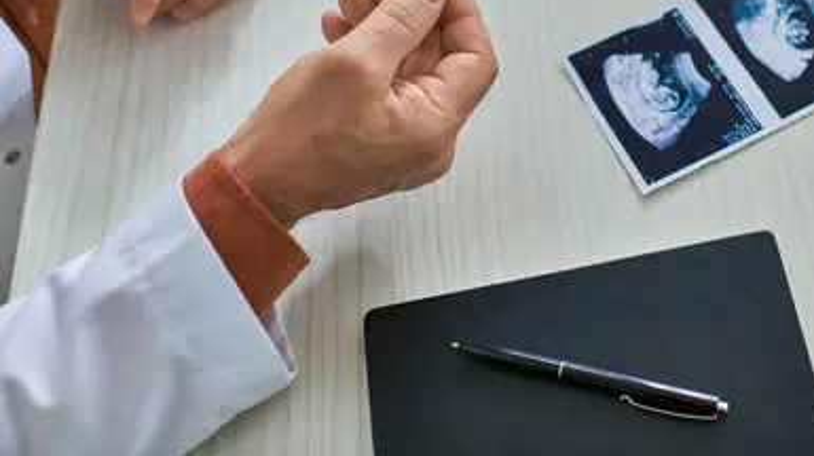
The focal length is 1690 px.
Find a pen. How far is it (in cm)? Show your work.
Pixel: (609, 383)
Opposite edges: (451, 343), (726, 414)
Size in the image = √((726 - 451)² + (414 - 343)²) = 284 px
Actual size ≈ 13.9 cm
Depth = focal length · actual size / size in the image = 1690 · 13.9 / 284 = 82.7 cm
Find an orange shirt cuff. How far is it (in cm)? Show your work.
Pixel: (244, 233)
Opposite edges: (199, 163), (282, 292)
Size in the image = √((282 - 199)² + (292 - 163)²) = 153 px
Actual size ≈ 7.6 cm
Depth = focal length · actual size / size in the image = 1690 · 7.6 / 153 = 83.9 cm
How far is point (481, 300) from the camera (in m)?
0.857
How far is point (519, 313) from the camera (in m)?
0.853
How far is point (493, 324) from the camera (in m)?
0.850
